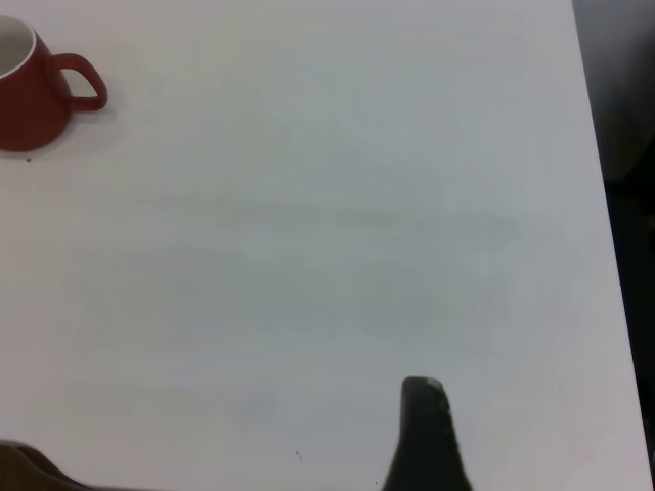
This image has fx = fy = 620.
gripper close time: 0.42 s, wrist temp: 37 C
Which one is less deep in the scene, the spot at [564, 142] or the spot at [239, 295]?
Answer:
The spot at [239, 295]
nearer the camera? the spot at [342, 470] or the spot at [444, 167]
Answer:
The spot at [342, 470]
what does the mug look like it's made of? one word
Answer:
Ceramic
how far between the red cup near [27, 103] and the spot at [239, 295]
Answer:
9.3 inches
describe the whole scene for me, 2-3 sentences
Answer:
The camera looks down at a mostly empty white surface with a dark area beyond its right edge. A red mug with a handle is partly cut off in the top left corner. Dark shapes that are probably the gripper's fingers poke in along the bottom edge.
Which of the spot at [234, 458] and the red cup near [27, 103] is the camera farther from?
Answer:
The red cup near [27, 103]
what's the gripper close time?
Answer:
The gripper close time is 0.42 s.
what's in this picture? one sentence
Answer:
A pale, mostly clear tabletop with a red mug at the upper left and dark gripper parts at the bottom of the frame.
